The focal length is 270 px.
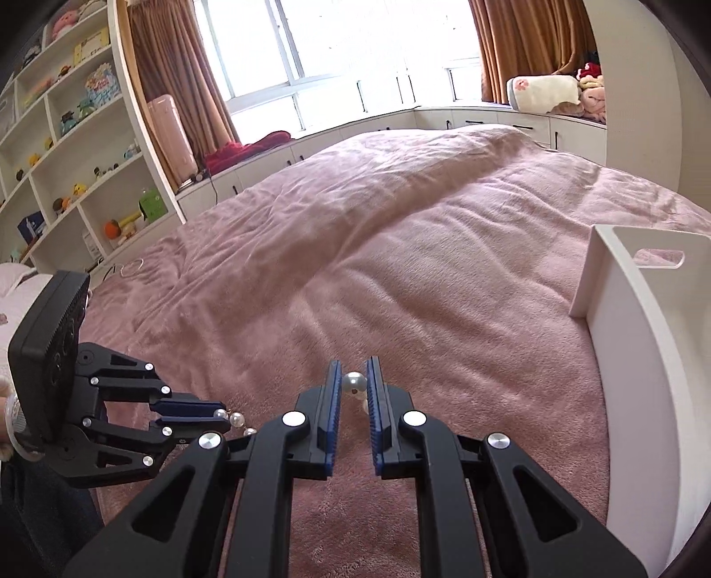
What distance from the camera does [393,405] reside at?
3.51 inches

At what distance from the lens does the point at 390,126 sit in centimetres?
167.7

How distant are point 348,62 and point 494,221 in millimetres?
2563

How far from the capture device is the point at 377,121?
1611 millimetres

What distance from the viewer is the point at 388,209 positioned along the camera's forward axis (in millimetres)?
367

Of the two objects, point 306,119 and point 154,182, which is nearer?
point 154,182

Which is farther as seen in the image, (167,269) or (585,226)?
(167,269)

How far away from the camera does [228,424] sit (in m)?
0.166

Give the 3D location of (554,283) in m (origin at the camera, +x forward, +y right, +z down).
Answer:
(0.225, 0.204, -0.012)

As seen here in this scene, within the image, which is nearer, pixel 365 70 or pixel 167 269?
pixel 167 269

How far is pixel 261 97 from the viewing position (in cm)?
159.1

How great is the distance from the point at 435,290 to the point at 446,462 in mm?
198

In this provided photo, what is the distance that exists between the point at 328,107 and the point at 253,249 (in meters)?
2.266

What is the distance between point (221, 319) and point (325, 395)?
0.787 ft

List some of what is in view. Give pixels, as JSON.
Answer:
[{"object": "toy shelf", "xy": [67, 147]}, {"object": "white organizer tray", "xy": [631, 356]}]

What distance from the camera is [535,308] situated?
0.212m

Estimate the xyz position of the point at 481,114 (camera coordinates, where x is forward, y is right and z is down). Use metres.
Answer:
(1.315, 0.798, -1.151)

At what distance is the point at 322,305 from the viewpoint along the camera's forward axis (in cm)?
27.3
